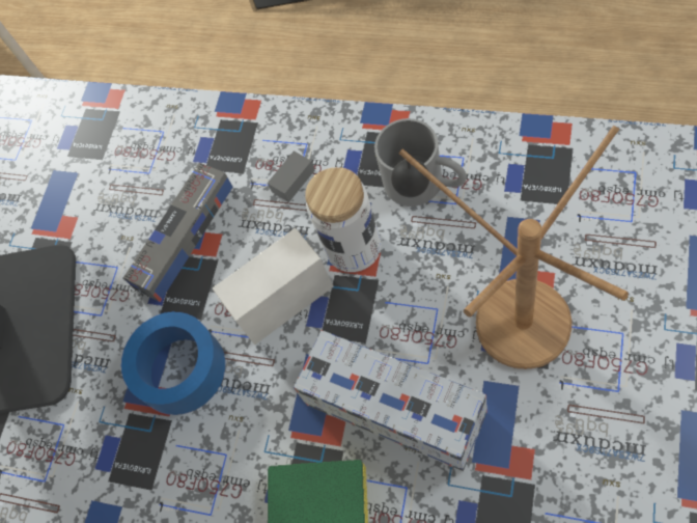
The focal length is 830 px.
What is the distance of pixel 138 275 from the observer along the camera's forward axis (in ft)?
3.382

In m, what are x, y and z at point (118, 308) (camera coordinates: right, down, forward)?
(-0.293, 0.060, 1.059)

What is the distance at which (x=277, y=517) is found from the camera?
0.884 m

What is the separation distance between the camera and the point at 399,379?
884mm

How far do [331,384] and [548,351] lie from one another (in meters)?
0.247

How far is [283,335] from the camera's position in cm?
100.6

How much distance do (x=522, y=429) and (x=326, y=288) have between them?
28.3 centimetres

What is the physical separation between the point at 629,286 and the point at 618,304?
2.5 centimetres

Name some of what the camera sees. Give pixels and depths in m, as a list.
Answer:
- box [392,400]: 0.876 m
- block [290,176]: 1.071 m
- jar [343,219]: 0.906 m

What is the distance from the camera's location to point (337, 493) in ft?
2.900

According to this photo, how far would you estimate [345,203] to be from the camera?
90.2 centimetres

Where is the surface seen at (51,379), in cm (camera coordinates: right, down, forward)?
(-36.6, 14.5, 102.1)

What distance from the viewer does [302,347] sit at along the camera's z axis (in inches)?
39.21

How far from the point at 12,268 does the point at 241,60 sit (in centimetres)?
141.3

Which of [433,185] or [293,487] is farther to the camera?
[433,185]

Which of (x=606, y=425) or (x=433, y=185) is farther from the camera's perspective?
(x=433, y=185)

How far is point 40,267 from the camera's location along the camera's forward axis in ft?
3.586
